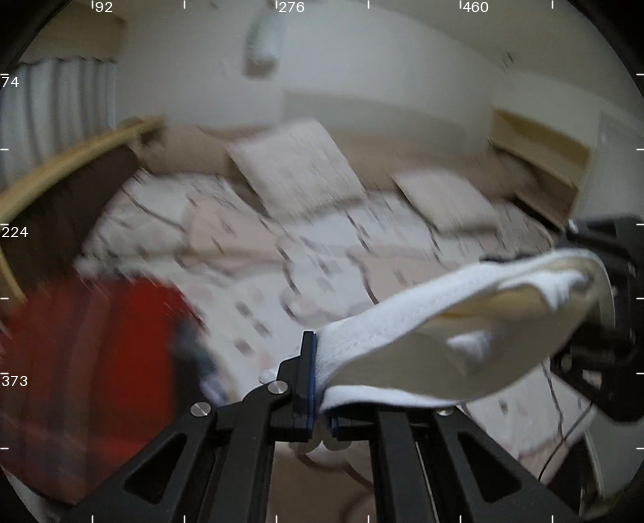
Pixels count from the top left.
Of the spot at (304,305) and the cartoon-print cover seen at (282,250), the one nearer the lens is the spot at (304,305).
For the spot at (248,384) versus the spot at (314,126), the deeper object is the spot at (314,126).
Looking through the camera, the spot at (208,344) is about 37.9 cm away.
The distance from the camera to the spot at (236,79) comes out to 78.5 cm.
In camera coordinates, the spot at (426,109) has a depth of 106.0 cm.
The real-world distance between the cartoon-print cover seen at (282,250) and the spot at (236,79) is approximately 86.8 cm.
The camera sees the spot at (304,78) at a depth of 86.2 cm.
